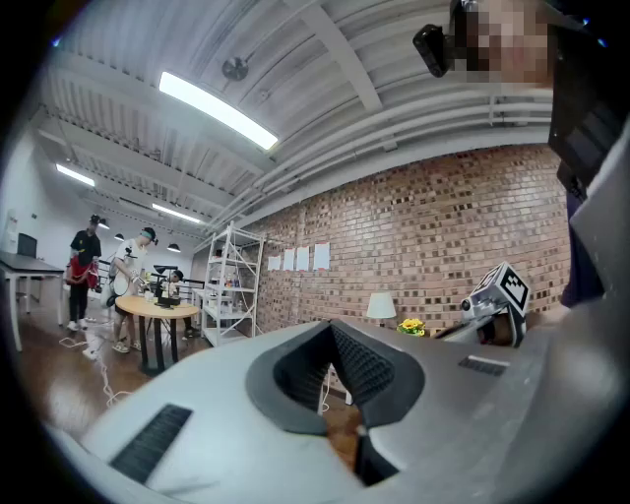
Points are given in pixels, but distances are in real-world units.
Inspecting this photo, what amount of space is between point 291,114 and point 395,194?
1480 mm

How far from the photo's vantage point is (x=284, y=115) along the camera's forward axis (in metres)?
1.37

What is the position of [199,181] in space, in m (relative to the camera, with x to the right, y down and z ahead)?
(-2.590, -1.355, 2.360)

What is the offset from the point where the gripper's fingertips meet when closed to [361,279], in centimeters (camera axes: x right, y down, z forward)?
(32.2, 23.6, 121.4)

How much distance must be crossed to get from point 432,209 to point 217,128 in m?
2.59

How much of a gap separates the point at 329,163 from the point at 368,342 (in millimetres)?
1833

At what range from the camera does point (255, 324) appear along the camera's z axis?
2.05 meters

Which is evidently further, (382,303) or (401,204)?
(401,204)

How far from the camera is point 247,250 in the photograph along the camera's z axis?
2.76 metres

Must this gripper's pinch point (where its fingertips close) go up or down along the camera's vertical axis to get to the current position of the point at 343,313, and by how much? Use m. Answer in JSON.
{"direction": "down", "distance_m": 0.577}

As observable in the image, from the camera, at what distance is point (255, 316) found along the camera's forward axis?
6.798 feet

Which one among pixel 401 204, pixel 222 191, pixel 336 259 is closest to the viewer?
pixel 401 204

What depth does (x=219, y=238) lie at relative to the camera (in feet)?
7.97

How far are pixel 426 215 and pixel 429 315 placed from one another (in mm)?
816

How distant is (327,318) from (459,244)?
134.9cm

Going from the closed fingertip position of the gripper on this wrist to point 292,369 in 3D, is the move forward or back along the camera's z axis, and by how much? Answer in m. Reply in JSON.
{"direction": "back", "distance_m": 0.051}

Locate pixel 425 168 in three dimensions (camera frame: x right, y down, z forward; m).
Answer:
(0.969, -0.765, 1.184)

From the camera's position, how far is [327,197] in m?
1.83

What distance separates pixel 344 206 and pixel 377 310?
3.781 ft

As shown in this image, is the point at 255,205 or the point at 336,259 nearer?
the point at 336,259

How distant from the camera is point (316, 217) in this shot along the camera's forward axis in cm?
184.9

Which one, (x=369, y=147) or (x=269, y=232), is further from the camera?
(x=269, y=232)

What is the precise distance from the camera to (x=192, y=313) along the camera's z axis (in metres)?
1.15

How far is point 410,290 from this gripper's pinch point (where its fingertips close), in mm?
1194

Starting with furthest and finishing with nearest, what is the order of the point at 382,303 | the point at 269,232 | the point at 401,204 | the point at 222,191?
the point at 222,191 > the point at 269,232 > the point at 401,204 > the point at 382,303

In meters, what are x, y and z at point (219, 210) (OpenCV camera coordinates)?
(-2.859, -1.004, 3.427)

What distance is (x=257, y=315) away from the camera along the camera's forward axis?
2088 millimetres
